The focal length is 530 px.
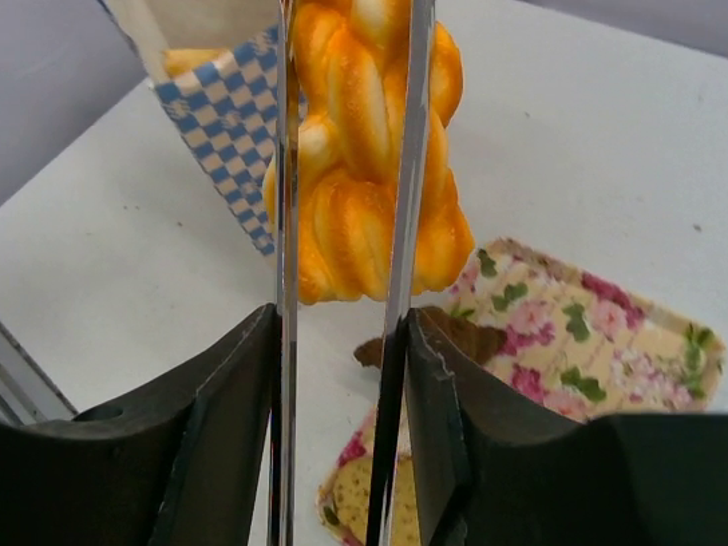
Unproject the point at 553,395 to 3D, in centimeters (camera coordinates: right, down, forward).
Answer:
(15.4, 9.9, 42.7)

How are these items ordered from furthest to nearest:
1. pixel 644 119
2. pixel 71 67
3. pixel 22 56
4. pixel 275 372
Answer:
pixel 71 67
pixel 22 56
pixel 644 119
pixel 275 372

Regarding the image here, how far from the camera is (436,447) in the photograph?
0.270 feet

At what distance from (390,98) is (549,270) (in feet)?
1.162

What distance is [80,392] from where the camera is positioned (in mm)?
524

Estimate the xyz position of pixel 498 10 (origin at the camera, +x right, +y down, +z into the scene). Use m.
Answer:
(0.174, -0.339, 0.664)

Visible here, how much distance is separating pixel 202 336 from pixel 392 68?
418 mm

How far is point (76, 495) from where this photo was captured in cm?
5.0

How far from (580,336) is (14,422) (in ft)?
1.824

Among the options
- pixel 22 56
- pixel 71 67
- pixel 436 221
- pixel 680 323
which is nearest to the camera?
pixel 436 221

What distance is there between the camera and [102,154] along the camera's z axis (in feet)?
2.261

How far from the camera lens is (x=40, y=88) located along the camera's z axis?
687mm

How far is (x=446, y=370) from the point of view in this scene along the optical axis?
9.8 centimetres

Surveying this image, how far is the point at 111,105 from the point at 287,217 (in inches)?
28.78

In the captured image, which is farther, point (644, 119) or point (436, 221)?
point (644, 119)

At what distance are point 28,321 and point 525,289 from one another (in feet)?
1.749

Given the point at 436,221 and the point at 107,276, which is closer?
the point at 436,221

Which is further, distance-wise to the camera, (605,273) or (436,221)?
(605,273)

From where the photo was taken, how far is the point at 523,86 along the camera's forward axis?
595mm

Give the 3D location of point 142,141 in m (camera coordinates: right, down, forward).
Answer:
(-0.293, -0.174, 0.686)

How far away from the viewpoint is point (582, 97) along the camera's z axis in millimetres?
571

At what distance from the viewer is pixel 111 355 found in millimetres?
538

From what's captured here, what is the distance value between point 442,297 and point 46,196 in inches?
21.11
